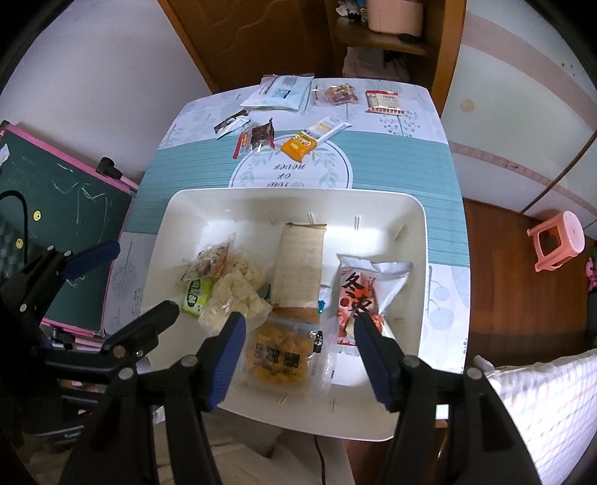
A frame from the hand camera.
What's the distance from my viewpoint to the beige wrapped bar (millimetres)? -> 272
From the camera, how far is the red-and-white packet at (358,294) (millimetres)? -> 240
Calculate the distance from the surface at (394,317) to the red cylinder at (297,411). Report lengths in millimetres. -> Not in the image
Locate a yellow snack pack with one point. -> (278,360)
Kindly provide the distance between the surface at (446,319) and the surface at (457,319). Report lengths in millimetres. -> 18
